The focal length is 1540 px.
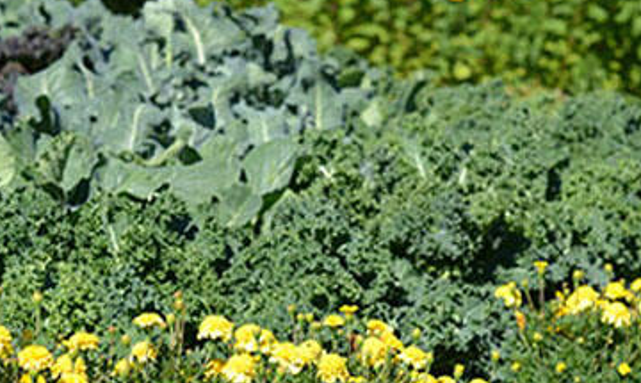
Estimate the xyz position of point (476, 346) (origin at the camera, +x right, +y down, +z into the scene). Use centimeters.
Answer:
(43, 43, 426)

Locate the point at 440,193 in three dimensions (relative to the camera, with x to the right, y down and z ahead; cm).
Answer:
(35, 1, 453)

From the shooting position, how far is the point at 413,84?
663 cm

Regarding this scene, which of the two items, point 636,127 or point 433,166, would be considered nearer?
point 433,166

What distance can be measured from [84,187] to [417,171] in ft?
3.66

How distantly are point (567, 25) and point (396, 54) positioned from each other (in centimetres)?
104

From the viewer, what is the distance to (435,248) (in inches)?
175

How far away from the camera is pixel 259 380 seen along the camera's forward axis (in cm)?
356

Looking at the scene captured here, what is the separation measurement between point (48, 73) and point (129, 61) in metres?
0.55

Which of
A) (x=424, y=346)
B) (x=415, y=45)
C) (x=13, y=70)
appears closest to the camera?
(x=424, y=346)

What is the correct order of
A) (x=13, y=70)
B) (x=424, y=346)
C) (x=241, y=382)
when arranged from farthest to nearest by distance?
(x=13, y=70)
(x=424, y=346)
(x=241, y=382)

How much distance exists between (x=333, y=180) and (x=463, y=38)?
445 centimetres

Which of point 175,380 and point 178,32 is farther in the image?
point 178,32

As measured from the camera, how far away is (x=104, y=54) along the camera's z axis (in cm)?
668

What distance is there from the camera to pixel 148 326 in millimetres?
3760

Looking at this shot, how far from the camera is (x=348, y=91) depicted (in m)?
6.44

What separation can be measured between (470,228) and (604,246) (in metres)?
0.59

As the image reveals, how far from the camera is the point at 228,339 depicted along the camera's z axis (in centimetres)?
374

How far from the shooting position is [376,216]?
459cm

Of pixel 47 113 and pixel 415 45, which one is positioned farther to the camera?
pixel 415 45

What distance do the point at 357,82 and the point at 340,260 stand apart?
250 cm

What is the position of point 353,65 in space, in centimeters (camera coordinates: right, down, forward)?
(16, -60, 736)

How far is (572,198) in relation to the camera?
5196 millimetres
